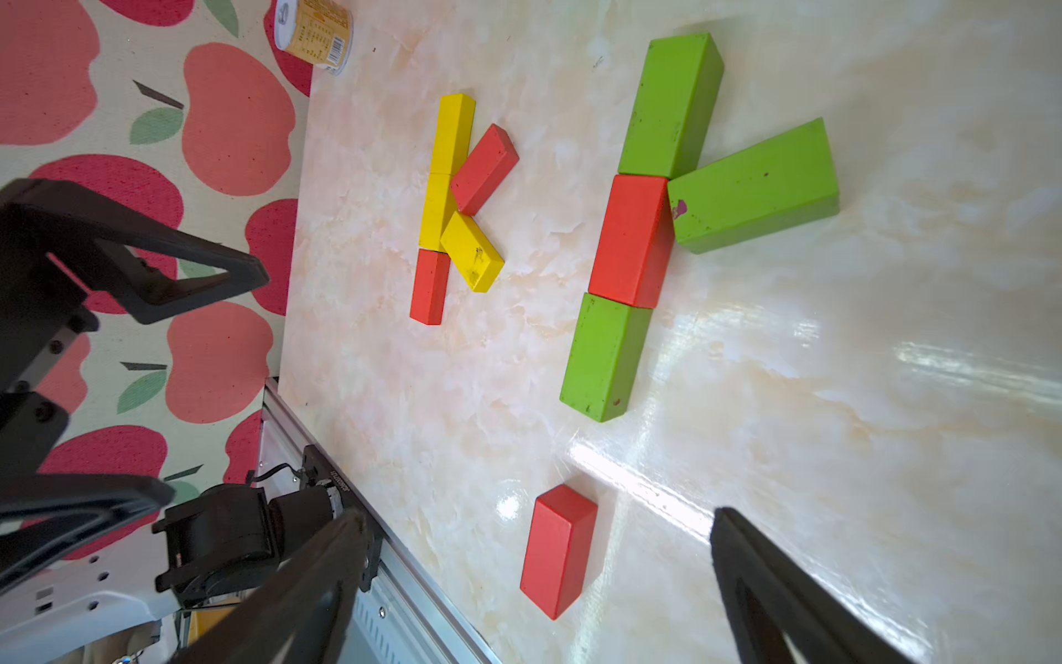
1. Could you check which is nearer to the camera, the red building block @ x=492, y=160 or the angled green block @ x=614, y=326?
the angled green block
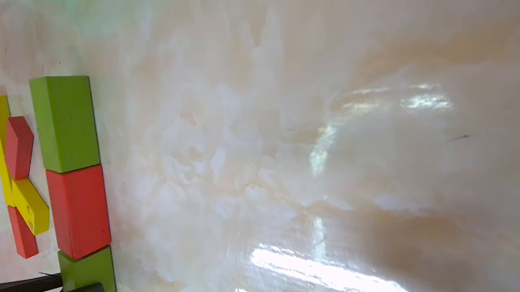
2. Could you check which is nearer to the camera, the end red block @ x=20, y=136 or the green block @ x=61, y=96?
the green block
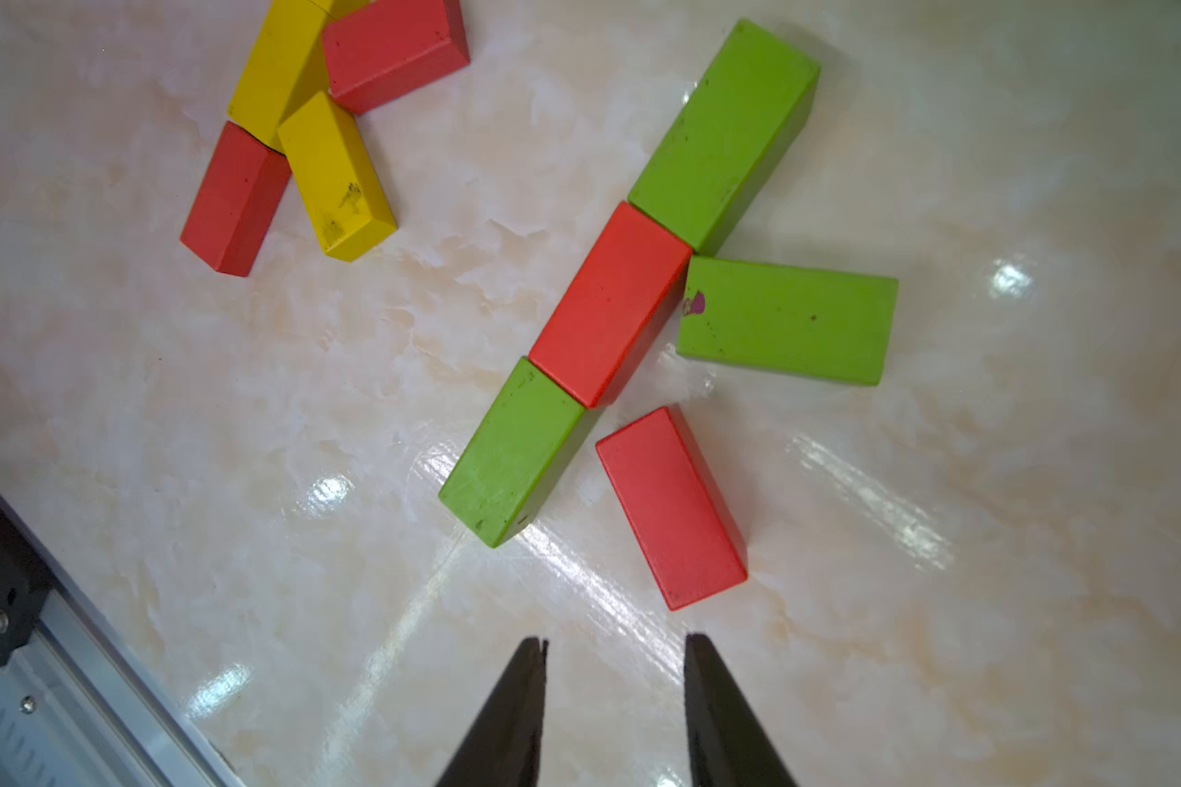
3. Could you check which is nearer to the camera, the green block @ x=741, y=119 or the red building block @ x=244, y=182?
the green block
